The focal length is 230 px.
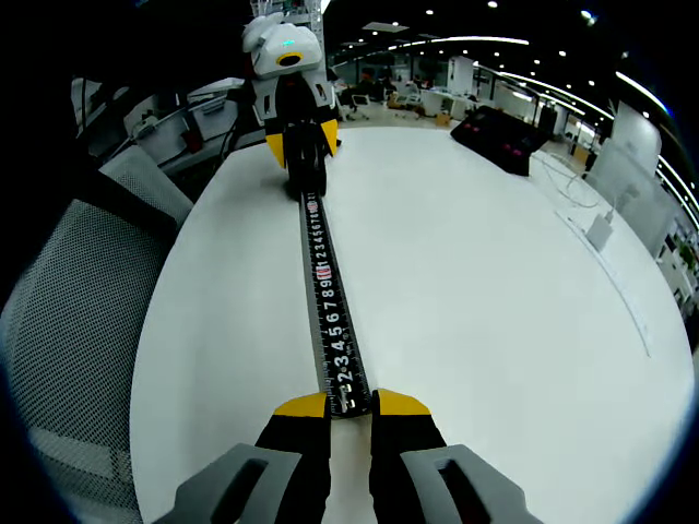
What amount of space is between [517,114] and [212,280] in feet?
19.262

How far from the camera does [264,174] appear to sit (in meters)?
0.346

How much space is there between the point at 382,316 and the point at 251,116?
122.0 cm

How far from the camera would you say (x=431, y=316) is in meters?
0.159

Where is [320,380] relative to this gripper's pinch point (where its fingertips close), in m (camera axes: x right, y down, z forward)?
(-0.023, 0.001, 0.008)

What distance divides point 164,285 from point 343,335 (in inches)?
8.07

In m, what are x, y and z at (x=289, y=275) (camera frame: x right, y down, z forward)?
(-0.052, -0.003, 0.190)

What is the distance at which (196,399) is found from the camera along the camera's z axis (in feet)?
0.393

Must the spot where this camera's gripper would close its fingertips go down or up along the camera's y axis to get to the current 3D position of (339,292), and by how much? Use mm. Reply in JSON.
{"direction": "up", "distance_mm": 52}

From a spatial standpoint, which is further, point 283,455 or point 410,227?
point 410,227

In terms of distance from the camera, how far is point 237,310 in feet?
0.553

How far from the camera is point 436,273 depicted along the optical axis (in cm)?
18.5

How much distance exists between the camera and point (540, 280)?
0.577 ft

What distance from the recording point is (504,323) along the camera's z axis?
151mm

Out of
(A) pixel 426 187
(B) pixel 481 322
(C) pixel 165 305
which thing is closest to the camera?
(B) pixel 481 322

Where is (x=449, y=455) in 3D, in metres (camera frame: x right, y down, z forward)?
(0.028, 0.050, 0.047)

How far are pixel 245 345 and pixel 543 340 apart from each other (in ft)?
0.767

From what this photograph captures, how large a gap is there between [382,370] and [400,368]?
0.037 feet

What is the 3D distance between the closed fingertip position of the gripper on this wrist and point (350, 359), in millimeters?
16

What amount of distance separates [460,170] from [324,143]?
0.742 ft

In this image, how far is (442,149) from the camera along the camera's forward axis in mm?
396

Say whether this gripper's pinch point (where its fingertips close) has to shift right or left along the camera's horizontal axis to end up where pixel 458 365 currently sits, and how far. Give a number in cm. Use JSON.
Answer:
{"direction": "right", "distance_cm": 6.6}

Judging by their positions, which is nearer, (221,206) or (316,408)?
(316,408)

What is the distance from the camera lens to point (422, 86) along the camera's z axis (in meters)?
3.342

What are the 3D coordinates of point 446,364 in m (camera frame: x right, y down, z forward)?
(0.062, 0.056, 0.136)

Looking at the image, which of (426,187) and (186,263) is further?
(426,187)

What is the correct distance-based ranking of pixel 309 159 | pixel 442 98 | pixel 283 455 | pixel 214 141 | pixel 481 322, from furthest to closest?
pixel 442 98, pixel 214 141, pixel 309 159, pixel 481 322, pixel 283 455
